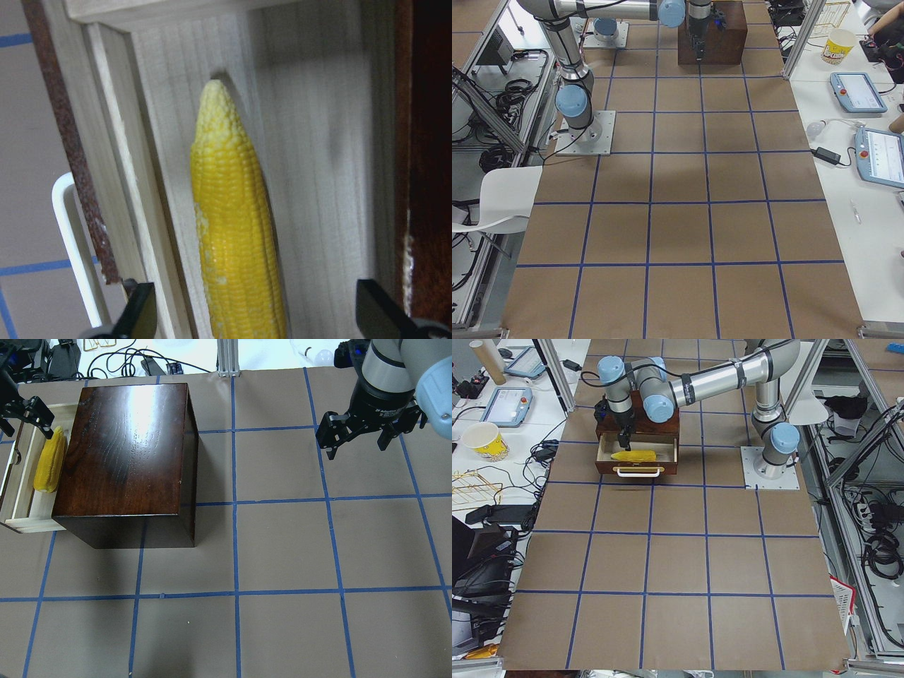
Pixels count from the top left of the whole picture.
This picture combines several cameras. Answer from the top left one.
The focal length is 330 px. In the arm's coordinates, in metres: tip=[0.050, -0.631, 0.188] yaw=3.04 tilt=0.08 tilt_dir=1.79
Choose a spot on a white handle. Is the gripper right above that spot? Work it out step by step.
White handle: pixel (71, 241)
Where the gripper would land: (248, 261)
Offset right in the image ~ -0.106 m
Offset up in the image ~ 0.010 m
Image right, in the arm's axes = (cos(yaw), sin(yaw)) = (cos(3.04), sin(3.04)) = (-0.995, 0.101)
Image up, in the arm's axes = (-sin(yaw), cos(yaw)) = (-0.101, -0.995)
Move = offset right * image right + offset up * image up = -0.106 * (-0.995, 0.101) + 0.010 * (-0.101, -0.995) = (0.104, -0.021) m
Goal = tip + move = (0.050, -0.631) + (0.104, -0.021) = (0.154, -0.652) m
Distance to move = sqrt(0.104**2 + (-0.021)**2) = 0.106 m
Lined up (within 0.02 m)? 0.106 >= 0.02, so no
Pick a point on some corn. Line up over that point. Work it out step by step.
Corn: pixel (236, 234)
Where the gripper would land: (248, 261)
Offset right in the image ~ -0.006 m
Offset up in the image ~ 0.018 m
Image right, in the arm's axes = (cos(yaw), sin(yaw)) = (cos(3.04), sin(3.04)) = (-0.995, 0.101)
Image up, in the arm's axes = (-sin(yaw), cos(yaw)) = (-0.101, -0.995)
Move = offset right * image right + offset up * image up = -0.006 * (-0.995, 0.101) + 0.018 * (-0.101, -0.995) = (0.004, -0.019) m
Goal = tip + move = (0.050, -0.631) + (0.004, -0.019) = (0.054, -0.650) m
Distance to move = sqrt(0.004**2 + (-0.019)**2) = 0.019 m
Lined up before moving (within 0.02 m)? 0.019 < 0.02, so yes
